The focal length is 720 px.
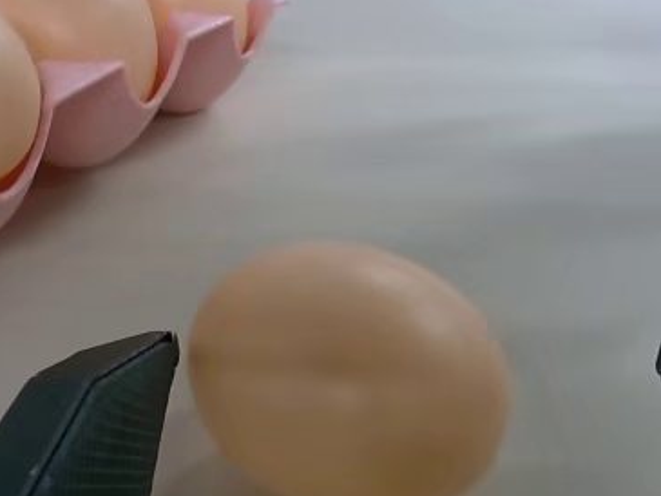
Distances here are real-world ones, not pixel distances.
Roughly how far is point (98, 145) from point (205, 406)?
86mm

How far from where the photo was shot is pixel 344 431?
0.096m

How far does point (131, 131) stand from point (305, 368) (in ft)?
0.322

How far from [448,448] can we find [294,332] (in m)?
0.027

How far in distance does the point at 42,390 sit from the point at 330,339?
0.126ft

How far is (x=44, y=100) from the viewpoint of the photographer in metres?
0.151

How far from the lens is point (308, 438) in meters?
0.098

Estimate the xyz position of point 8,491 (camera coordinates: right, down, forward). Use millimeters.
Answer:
(-28, 21, 61)

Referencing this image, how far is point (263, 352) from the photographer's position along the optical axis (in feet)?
0.332

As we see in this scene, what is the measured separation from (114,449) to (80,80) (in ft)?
0.336

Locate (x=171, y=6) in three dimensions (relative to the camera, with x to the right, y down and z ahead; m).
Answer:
(-0.040, -0.061, 0.188)

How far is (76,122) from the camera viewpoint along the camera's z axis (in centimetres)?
16.1

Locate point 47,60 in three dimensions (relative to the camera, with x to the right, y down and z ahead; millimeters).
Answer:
(-60, -40, 160)

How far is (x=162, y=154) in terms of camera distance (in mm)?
190

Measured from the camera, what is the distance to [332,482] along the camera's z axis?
9.7cm

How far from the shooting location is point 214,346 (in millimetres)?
105

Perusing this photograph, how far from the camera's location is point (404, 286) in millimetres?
102
